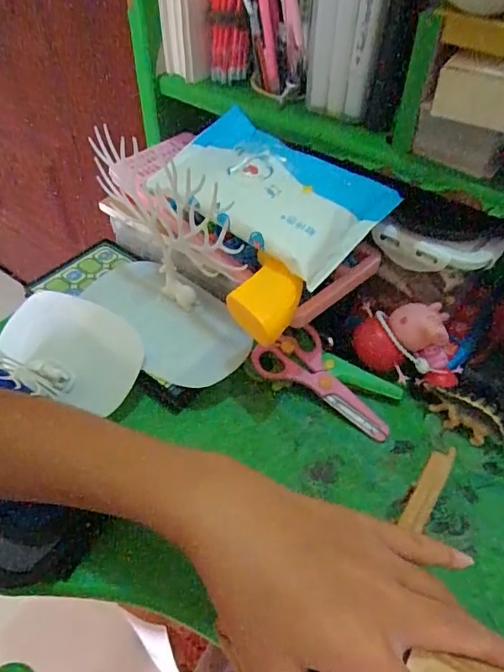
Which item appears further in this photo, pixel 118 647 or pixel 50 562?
pixel 118 647

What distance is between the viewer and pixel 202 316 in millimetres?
430

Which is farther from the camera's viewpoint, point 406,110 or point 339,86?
point 339,86

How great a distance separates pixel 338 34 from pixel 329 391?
0.273m

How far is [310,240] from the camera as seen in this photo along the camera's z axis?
1.096 feet

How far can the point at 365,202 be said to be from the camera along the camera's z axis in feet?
1.181

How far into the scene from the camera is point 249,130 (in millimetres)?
408

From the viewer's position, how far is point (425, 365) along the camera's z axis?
379 mm

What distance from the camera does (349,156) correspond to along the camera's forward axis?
0.390 meters

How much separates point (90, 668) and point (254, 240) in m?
0.838

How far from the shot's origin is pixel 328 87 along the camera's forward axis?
0.396 m

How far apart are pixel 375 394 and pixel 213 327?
5.84 inches

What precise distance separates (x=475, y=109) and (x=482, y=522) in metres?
0.278

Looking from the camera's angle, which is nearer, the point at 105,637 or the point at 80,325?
the point at 80,325

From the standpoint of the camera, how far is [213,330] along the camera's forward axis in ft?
1.384

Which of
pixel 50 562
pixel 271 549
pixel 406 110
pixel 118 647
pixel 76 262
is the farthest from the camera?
pixel 118 647

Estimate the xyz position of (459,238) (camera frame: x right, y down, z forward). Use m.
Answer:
(0.153, -0.072, 0.356)

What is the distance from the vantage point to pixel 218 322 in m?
0.427

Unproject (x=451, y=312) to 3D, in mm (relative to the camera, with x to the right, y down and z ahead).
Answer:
(165, -20, 398)

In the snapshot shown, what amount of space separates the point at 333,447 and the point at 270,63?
1.086 feet

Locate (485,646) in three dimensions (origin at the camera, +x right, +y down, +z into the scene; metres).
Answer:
(0.103, 0.137, 0.213)

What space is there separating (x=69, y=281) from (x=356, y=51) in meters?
0.318

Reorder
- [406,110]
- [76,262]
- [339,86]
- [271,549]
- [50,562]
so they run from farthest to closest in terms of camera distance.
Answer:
[76,262]
[339,86]
[406,110]
[50,562]
[271,549]
